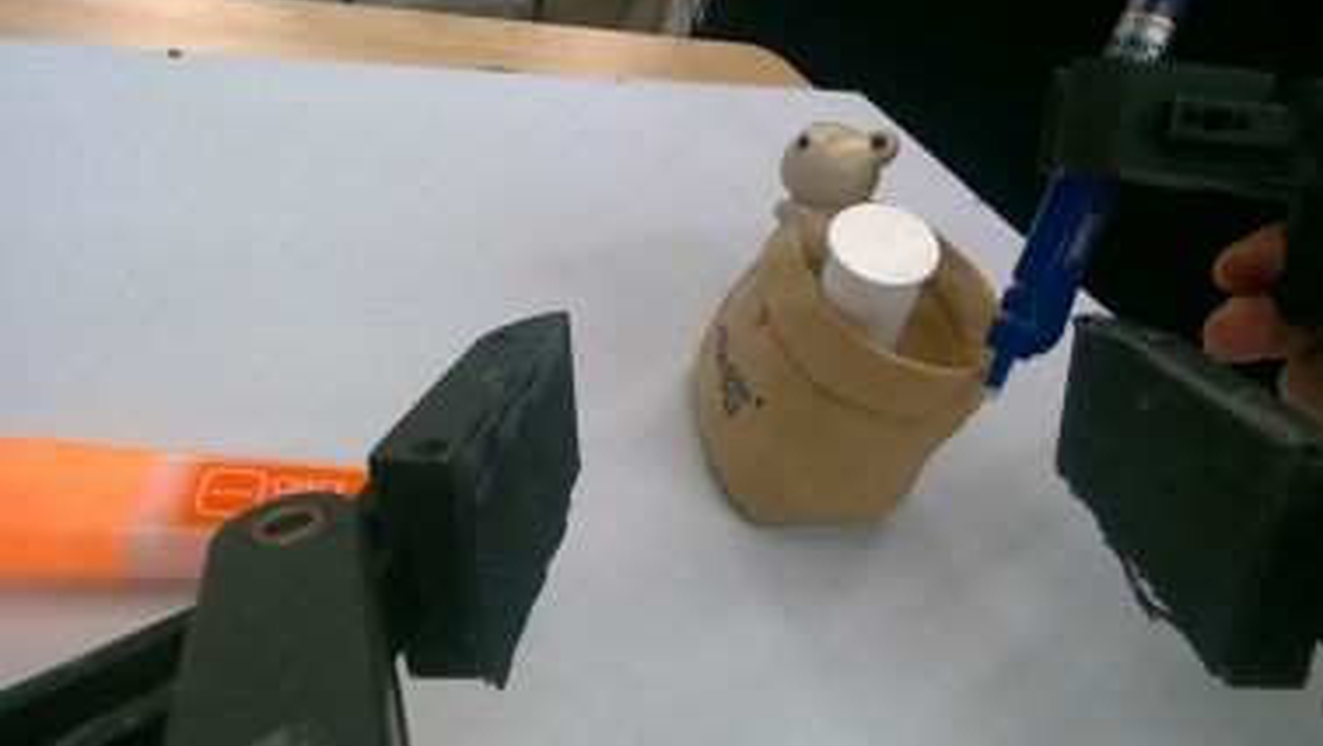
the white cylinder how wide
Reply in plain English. The white cylinder is roughly 2.4 centimeters across.
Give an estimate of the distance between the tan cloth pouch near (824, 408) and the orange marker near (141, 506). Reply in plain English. In the real scene, the tan cloth pouch and the orange marker are separated by 15.1 centimeters, point to point.
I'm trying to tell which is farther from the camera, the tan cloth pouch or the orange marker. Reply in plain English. Of the tan cloth pouch and the orange marker, the camera is farther from the tan cloth pouch.
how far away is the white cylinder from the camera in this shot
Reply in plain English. The range from the camera to the white cylinder is 17.6 centimeters.
